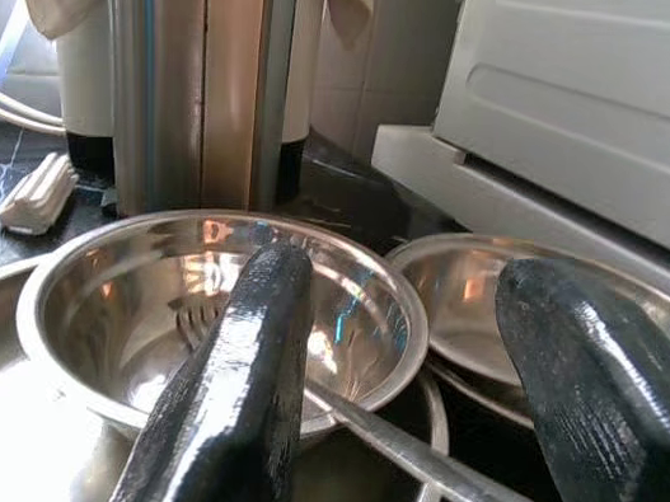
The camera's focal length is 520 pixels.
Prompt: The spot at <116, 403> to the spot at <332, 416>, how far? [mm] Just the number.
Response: 58

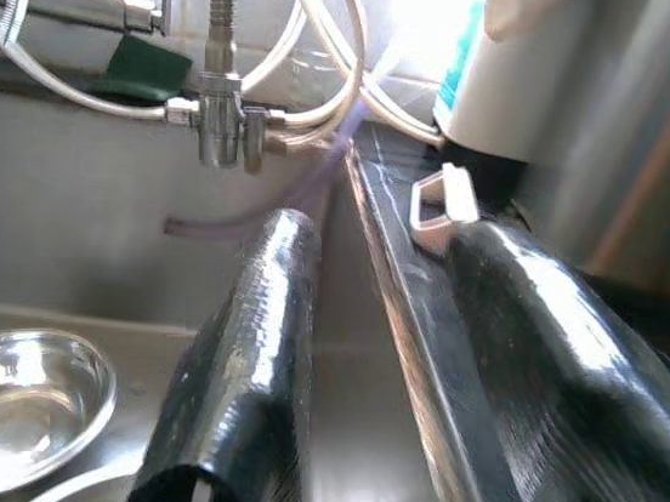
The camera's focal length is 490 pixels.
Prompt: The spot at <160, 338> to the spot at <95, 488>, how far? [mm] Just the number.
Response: 168

